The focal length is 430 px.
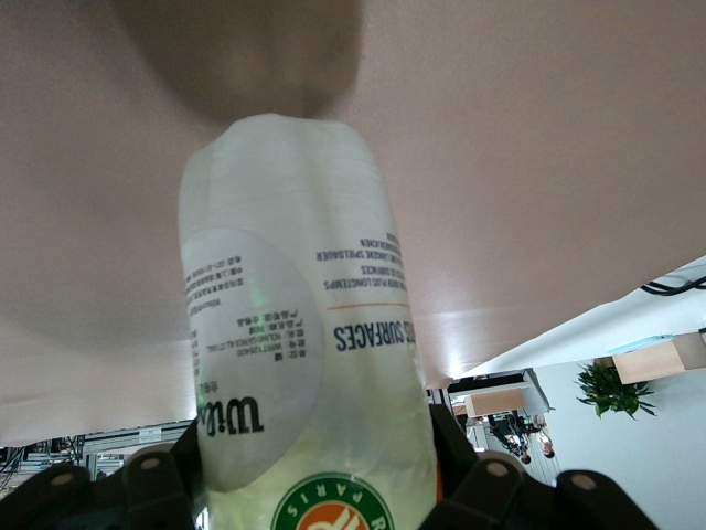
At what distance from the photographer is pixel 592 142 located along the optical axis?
22.7cm

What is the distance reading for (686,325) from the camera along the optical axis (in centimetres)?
97.5

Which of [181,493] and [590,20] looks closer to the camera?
[181,493]

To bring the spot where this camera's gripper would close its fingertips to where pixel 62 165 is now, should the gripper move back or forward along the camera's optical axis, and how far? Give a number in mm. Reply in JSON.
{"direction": "forward", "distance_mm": 20}

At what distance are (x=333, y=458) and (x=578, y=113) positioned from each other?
19.0 cm

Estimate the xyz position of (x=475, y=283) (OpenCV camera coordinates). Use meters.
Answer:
(0.117, 0.013, 0.418)

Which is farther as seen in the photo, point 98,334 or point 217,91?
point 98,334

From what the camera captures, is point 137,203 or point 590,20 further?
point 137,203

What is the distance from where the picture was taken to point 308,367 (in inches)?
4.46

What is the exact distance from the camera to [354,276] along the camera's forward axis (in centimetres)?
12.3

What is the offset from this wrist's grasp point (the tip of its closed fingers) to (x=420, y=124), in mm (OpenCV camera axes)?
(40, -128, 30)

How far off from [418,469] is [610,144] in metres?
0.207

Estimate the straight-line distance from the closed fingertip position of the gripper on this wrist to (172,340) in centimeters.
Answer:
32.9

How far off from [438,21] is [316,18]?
0.043 meters

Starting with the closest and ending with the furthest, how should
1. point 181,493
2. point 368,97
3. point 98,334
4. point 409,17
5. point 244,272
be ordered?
point 181,493 < point 244,272 < point 409,17 < point 368,97 < point 98,334

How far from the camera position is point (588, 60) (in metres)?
0.173

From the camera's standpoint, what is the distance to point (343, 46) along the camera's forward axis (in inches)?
5.93

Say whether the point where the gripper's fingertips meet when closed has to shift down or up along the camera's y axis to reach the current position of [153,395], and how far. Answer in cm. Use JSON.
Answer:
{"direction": "down", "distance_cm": 14.4}

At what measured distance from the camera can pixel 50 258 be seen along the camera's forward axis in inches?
10.03

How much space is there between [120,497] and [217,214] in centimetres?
7.6

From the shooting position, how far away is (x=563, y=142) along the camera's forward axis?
223 mm

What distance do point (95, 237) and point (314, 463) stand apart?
0.665 ft

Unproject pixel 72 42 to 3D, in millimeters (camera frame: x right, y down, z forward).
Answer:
(-90, -72, 135)

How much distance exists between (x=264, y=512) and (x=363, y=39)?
151mm

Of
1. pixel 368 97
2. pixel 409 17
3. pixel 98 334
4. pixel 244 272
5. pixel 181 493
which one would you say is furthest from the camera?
pixel 98 334

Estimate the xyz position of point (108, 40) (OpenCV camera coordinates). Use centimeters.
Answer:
(-7.9, -7.3, 13.6)

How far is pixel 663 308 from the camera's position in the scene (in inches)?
28.83
